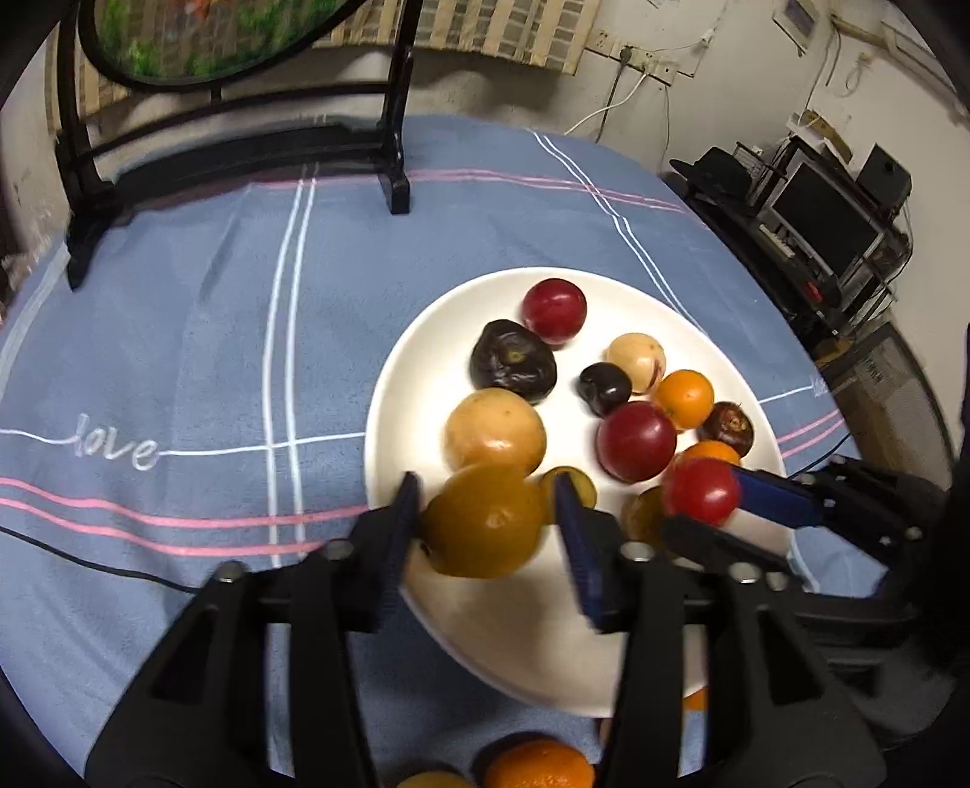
What's the fruit at (483,524)'s width? [cm]

about 3.7 centimetres

From this vantage point, how far off is the fruit at (483,524)? [cm]

about 9.9 centimetres

Depth to the white plate at (516,630), please. [cm]

about 13.2 centimetres

how far is the white plate at (516,630) from the fruit at (483,524) in real life
[cm]

about 7.4 centimetres

